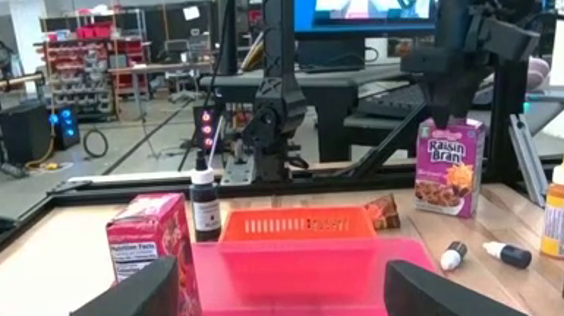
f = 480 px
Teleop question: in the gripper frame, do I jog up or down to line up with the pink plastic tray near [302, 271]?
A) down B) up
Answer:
A
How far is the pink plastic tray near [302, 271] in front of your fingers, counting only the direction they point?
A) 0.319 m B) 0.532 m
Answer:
A
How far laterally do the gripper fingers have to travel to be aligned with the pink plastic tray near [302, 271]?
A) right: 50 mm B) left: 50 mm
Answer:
A
